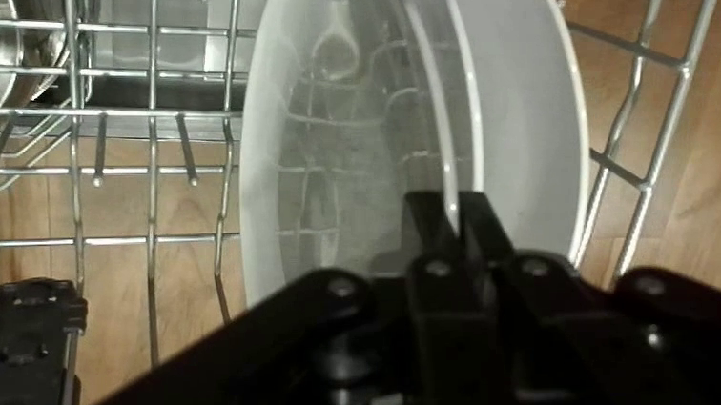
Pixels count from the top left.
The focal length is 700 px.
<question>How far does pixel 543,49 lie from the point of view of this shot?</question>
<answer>24.2 centimetres</answer>
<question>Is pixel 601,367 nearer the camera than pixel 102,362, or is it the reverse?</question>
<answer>pixel 601,367</answer>
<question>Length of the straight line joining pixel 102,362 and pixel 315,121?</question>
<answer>103.3 centimetres</answer>
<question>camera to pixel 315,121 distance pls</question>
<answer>26.1 centimetres</answer>
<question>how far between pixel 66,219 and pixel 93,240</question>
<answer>66.0 centimetres</answer>
